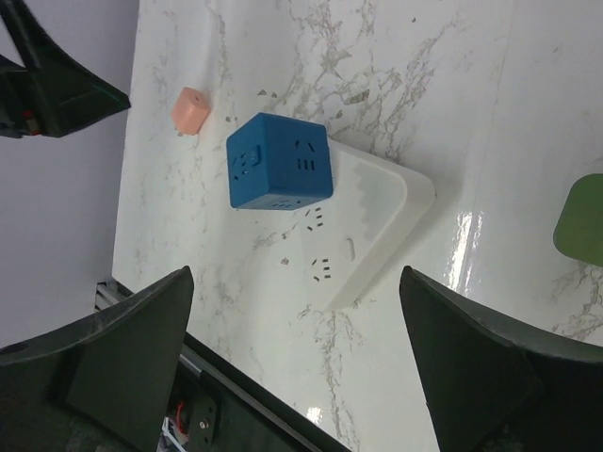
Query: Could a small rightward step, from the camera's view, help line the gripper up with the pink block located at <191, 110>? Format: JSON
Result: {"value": "no"}
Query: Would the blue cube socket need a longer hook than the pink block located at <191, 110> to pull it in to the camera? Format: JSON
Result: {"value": "no"}
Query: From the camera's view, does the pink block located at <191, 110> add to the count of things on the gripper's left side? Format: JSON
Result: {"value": "yes"}
